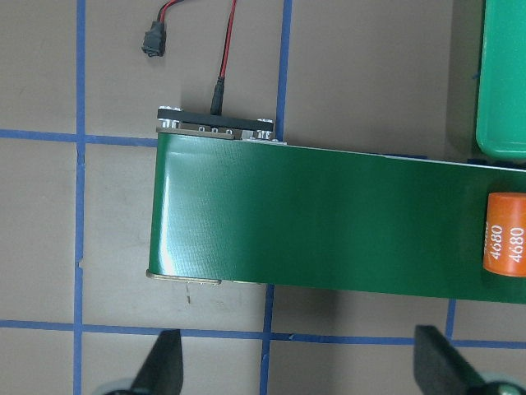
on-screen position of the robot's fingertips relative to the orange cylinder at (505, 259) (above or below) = Below.
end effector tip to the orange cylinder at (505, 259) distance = 32.8 cm.
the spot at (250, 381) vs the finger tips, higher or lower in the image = Lower.
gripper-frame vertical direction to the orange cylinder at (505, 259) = Down.
